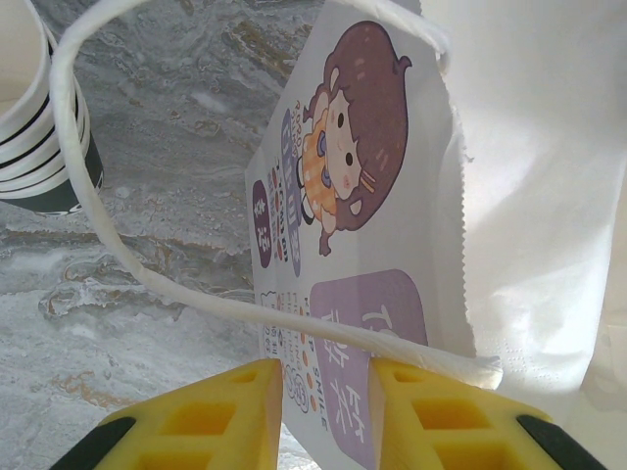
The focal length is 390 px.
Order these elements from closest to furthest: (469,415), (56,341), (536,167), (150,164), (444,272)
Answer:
1. (469,415)
2. (444,272)
3. (536,167)
4. (56,341)
5. (150,164)

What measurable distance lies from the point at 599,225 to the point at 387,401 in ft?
0.483

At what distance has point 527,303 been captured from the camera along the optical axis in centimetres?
16.3

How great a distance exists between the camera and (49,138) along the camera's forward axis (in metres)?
0.184

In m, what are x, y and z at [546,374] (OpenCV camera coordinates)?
(0.098, 0.060, 0.163)

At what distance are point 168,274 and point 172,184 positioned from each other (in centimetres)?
7.9

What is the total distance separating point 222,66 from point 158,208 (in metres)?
0.153

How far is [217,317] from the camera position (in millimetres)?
328

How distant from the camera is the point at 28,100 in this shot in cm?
15.5

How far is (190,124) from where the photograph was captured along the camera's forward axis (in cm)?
34.9

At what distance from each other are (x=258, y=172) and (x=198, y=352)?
0.513ft

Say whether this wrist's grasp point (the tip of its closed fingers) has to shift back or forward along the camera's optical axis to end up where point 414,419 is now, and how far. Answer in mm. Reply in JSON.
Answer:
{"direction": "back", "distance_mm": 30}

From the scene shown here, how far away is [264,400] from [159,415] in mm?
18

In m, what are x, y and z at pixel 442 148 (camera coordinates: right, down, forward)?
(0.031, -0.022, 0.097)

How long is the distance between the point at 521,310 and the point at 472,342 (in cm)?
9.1

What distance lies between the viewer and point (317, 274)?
0.181m

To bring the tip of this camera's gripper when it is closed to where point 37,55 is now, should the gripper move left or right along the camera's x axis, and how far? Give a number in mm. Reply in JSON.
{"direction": "left", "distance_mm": 117}

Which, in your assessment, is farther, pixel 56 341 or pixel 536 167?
pixel 56 341

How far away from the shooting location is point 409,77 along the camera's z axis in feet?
0.340

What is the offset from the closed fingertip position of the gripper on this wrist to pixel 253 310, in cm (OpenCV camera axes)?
(-2.0, -1.3, 1.8)

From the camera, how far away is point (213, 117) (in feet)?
1.172

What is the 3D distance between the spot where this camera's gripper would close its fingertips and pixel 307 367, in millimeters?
116

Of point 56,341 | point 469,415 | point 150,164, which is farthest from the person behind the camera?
point 150,164

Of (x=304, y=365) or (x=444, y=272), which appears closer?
(x=444, y=272)

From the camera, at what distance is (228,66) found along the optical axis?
1.216ft

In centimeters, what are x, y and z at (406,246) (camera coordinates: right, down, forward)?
(2.5, 0.3, 11.0)

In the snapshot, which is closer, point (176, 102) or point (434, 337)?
point (434, 337)
